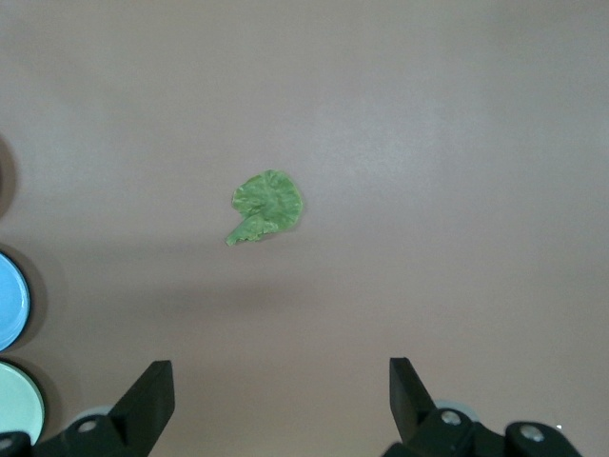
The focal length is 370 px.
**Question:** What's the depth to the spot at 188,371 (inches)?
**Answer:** 25

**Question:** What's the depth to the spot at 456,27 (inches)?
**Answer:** 23

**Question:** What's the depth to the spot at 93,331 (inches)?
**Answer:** 25

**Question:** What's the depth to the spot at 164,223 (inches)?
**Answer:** 24

